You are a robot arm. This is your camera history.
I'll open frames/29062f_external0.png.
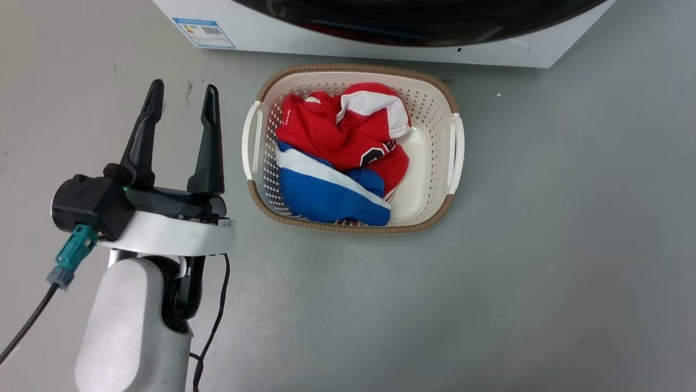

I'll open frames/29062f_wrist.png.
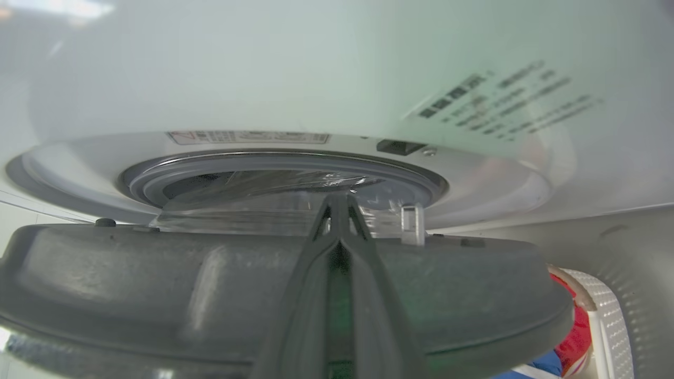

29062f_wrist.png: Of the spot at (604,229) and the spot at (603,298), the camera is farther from the spot at (604,229).
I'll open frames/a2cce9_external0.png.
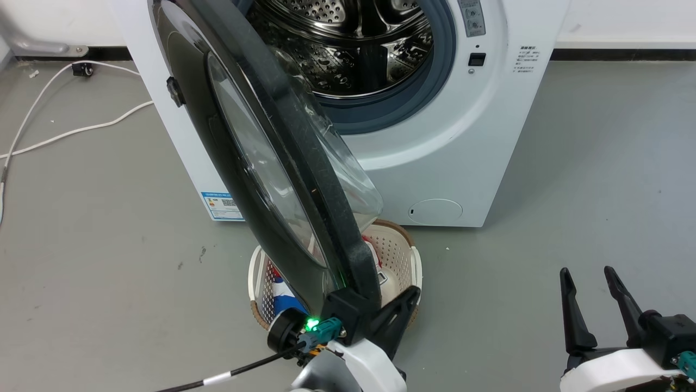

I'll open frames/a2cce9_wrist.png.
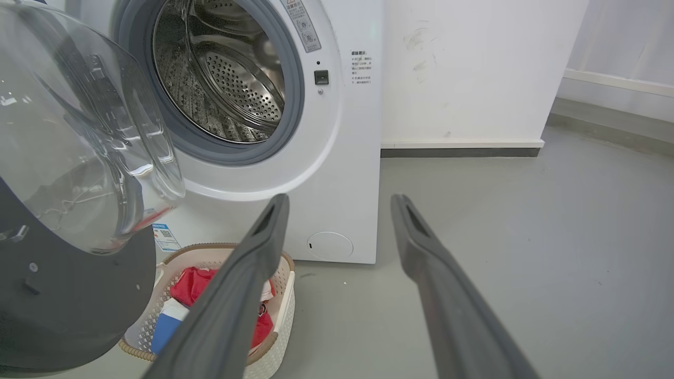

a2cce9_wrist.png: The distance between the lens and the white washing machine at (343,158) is 48.3cm.
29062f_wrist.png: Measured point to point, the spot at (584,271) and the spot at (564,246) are 4.8cm apart.
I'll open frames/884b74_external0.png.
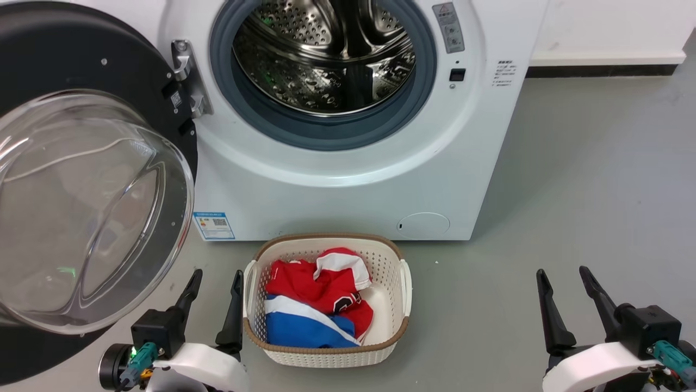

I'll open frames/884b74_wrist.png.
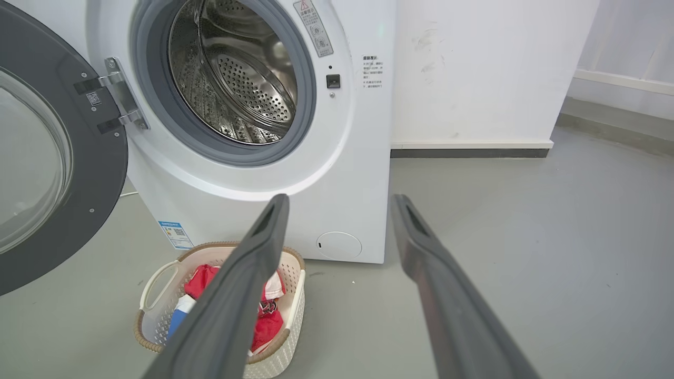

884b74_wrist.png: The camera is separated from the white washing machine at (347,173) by 51.4cm.
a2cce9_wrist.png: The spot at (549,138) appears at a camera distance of 118.9cm.
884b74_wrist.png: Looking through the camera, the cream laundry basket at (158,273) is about 52.5cm away.
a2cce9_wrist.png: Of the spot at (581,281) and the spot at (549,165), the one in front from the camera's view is the spot at (581,281).
